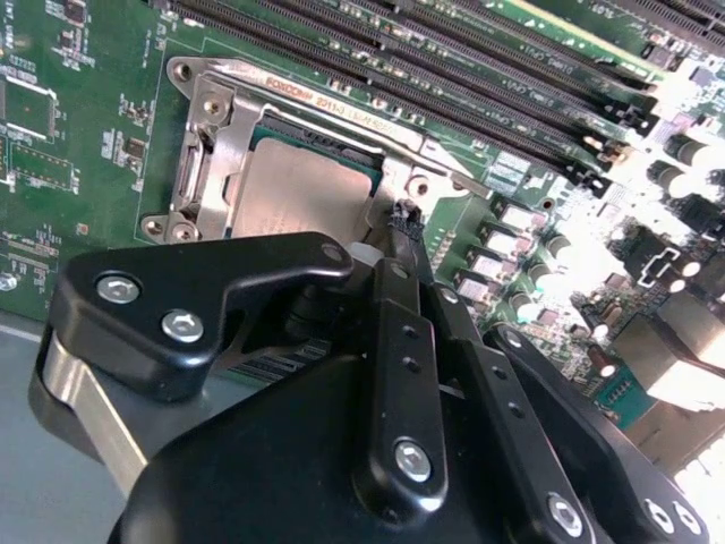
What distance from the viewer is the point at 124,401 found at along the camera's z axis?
6.8 centimetres

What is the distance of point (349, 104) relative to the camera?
138 mm

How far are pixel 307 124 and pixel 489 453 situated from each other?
107mm

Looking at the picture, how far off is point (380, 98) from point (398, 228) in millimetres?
41

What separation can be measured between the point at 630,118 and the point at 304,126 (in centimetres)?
9.5

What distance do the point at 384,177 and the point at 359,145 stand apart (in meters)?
0.01

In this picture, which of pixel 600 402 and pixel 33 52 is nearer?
pixel 33 52

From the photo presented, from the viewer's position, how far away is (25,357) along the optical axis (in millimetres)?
174

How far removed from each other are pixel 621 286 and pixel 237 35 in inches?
6.30

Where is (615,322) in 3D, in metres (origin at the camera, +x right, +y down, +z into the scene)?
(0.102, 0.021, 0.178)

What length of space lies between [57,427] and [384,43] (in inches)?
4.78

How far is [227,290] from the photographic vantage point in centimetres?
8.4

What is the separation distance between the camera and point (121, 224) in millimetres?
162

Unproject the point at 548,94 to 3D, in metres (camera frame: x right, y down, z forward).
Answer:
(0.056, -0.053, 0.134)

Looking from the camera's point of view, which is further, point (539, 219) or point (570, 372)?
point (570, 372)

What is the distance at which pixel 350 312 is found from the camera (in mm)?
112

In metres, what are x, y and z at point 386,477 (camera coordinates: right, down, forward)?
(0.003, 0.028, 0.060)

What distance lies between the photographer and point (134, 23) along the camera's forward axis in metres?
0.13

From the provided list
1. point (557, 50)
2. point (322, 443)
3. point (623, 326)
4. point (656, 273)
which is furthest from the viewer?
point (623, 326)

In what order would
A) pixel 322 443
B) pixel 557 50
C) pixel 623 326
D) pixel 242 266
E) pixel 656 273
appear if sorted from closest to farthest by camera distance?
1. pixel 322 443
2. pixel 242 266
3. pixel 557 50
4. pixel 656 273
5. pixel 623 326

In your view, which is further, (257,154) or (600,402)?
(600,402)

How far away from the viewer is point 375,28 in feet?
0.41

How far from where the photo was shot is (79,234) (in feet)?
0.54
